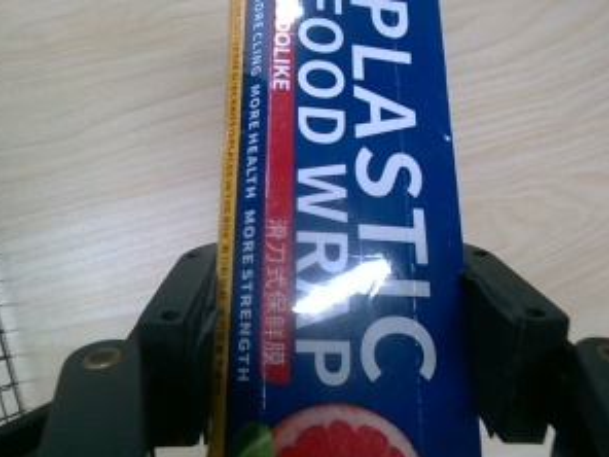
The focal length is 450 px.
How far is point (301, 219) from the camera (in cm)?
8.5
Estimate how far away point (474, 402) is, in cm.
8.2
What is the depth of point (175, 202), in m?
0.240
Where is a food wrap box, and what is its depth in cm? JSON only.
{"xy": [342, 416], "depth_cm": 7.6}
